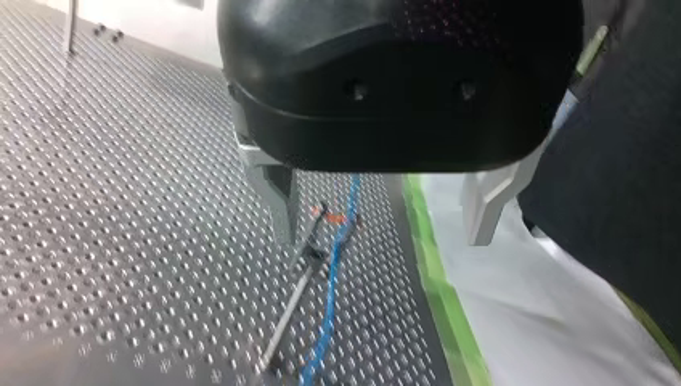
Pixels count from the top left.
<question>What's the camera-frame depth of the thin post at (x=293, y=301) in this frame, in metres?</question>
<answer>Approx. 0.386 metres.</answer>
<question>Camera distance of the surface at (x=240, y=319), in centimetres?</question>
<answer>Approx. 45.1 centimetres.</answer>
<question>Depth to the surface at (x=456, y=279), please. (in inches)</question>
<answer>Approx. 26.0 inches.</answer>
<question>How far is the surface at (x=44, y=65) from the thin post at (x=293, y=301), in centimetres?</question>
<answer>Approx. 54.9 centimetres.</answer>
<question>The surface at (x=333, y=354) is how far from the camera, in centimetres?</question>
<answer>Approx. 46.1 centimetres.</answer>
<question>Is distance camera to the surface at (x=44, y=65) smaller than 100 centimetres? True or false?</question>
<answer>True.</answer>
